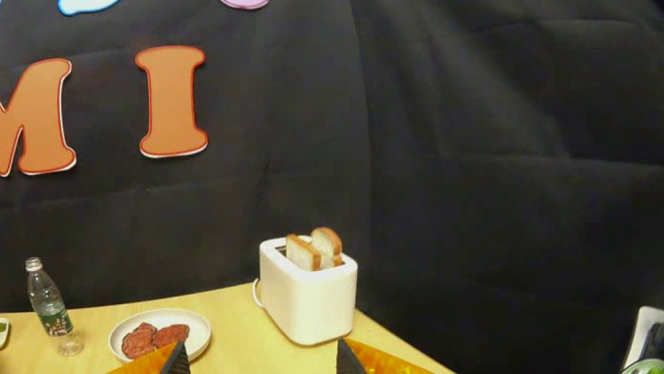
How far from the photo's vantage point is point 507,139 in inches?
24.31

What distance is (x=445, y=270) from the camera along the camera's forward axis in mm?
748

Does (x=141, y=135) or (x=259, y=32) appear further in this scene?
(x=259, y=32)

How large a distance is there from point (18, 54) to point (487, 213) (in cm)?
118.7

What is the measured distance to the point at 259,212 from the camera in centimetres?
78.9

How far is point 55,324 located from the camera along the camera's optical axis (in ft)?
1.104

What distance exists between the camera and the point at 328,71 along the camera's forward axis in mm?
838

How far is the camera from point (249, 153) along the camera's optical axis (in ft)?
2.469

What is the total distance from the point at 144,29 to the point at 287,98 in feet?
1.372

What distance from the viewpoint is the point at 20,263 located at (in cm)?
45.3

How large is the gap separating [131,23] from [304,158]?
1.976 feet

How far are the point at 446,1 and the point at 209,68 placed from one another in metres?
0.647

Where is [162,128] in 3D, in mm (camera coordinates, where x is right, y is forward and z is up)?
(-378, 631, 160)

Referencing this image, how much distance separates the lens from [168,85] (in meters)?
0.621

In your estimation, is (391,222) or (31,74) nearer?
(31,74)

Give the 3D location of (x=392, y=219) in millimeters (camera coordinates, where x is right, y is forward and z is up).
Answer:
(174, 877, -100)

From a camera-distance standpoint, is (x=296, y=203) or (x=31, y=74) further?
(x=296, y=203)
